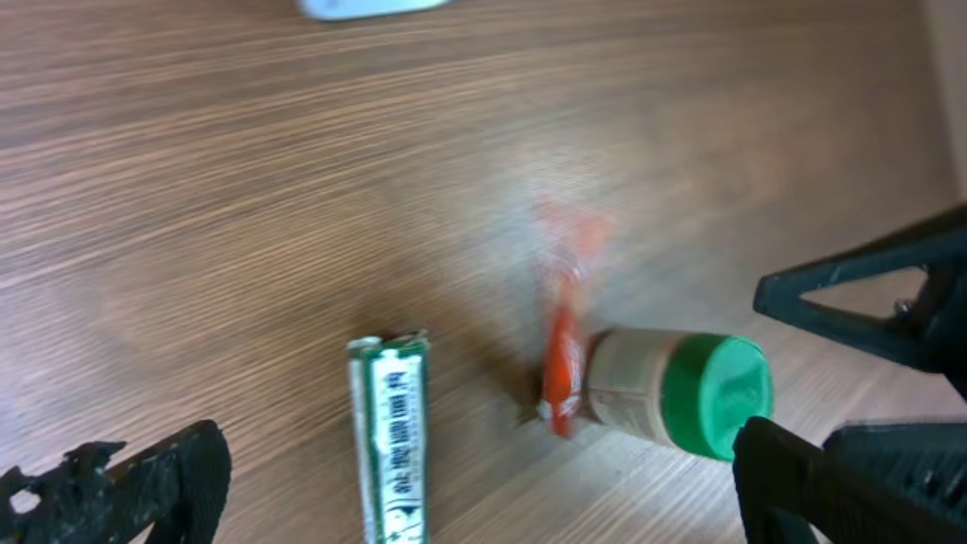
(1) From the camera's view, to reach the green-and-white plastic packet, which way must the green-lidded jar travel horizontally?
Solution: Left.
(2) Does the green-lidded jar span less than 4.5 centimeters in width?
Solution: No.
